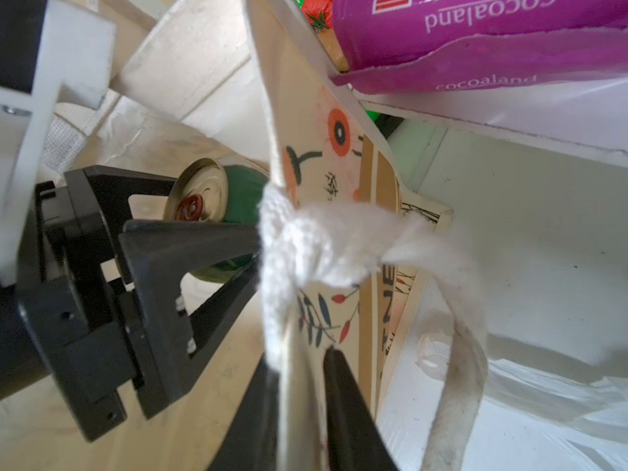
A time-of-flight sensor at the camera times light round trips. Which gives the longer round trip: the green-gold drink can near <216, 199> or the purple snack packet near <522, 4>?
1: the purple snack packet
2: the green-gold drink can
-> 2: the green-gold drink can
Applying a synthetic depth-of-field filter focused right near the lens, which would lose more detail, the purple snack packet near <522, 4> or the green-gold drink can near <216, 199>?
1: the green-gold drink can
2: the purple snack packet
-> 1: the green-gold drink can
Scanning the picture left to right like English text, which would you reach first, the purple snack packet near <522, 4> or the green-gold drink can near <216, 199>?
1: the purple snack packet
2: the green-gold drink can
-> 2: the green-gold drink can
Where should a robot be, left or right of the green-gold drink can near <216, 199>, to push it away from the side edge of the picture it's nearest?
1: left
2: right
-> 1: left
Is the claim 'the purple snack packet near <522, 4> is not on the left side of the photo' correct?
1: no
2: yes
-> 2: yes
